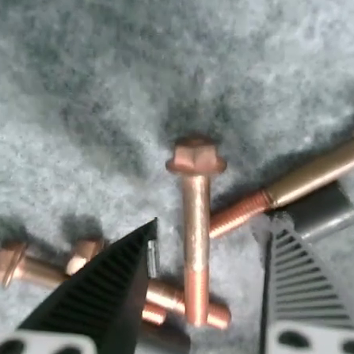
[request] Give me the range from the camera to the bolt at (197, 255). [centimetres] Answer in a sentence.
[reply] Measured from the camera, the bolt at (197, 255) is 13.0 centimeters away.
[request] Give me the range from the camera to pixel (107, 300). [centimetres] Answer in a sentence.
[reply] Measured from the camera, pixel (107, 300) is 9.2 centimeters away.
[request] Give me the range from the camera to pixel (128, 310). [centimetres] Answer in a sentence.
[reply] Measured from the camera, pixel (128, 310) is 9.7 centimeters away.
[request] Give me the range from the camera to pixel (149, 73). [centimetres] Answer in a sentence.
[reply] Measured from the camera, pixel (149, 73) is 11.5 centimeters away.
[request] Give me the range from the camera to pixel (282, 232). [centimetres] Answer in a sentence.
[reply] Measured from the camera, pixel (282, 232) is 10.3 centimeters away.
